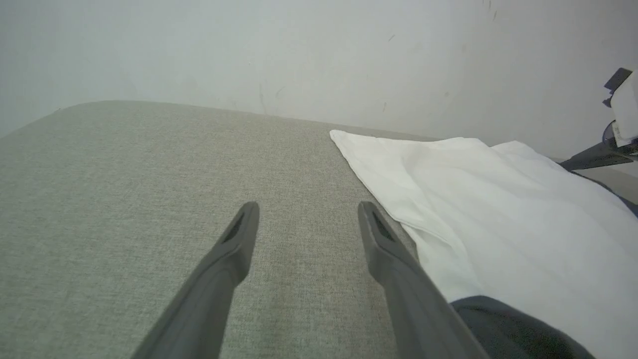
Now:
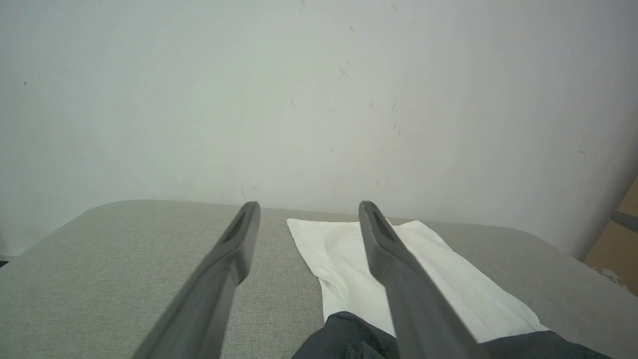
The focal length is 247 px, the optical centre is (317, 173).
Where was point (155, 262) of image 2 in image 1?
[122, 182]
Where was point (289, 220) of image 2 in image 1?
[333, 133]
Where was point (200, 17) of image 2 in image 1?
out of view
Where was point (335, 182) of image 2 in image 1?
[387, 91]
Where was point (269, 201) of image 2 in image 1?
[297, 110]
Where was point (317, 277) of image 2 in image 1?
[399, 222]
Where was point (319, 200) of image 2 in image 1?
[362, 115]
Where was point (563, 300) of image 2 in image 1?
out of view
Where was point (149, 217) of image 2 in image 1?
[129, 118]
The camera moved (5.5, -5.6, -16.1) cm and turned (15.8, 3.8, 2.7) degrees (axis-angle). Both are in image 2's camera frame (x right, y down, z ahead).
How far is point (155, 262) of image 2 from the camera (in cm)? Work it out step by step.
In image 1: (122, 182)
Lens distortion: small
Without the rotation = (122, 182) rotated by (-15.8, -3.8, -2.7) degrees = (84, 266)
Shift in x = 84 - 155 = -71 px
Pixels from centre = 84 - 317 = -233 px
Depth = (focal length × move right - pixels from centre × move ahead) / shift = (247 × 5.5 - (-233) × (-16.1)) / (-71) = (1358.5 - 3751.3) / (-71) = -2392.8 / (-71) = 33.7 cm
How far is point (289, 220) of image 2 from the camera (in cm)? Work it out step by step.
In image 1: (333, 133)
Lens distortion: small
Without the rotation = (333, 133) rotated by (-15.8, -3.8, -2.7) degrees = (316, 201)
Shift in x = 316 - 289 = 27 px
Pixels from centre = 316 - 317 = -1 px
Depth = (focal length × move right - pixels from centre × move ahead) / shift = (247 × 5.5 - (-1) × (-16.1)) / 27 = (1358.5 - 16.1) / 27 = 1342.4 / 27 = 49.7 cm
